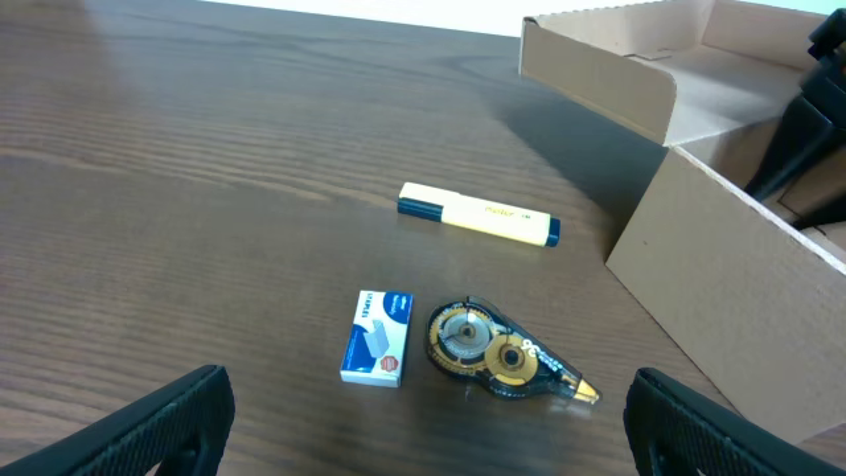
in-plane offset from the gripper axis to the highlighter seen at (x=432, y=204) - 0.5 centimetres right, 4.1 centimetres down.
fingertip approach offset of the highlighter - 21.7 centimetres.
